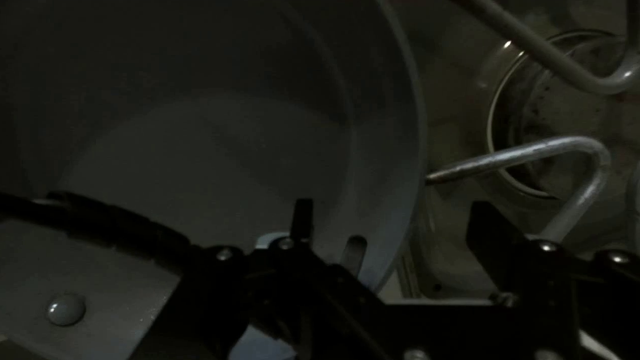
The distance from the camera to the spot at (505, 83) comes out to 0.195 m.
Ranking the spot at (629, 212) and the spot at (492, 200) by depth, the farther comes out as the spot at (492, 200).
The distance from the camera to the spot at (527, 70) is 0.189 m.
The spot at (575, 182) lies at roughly 0.196 m from the camera.
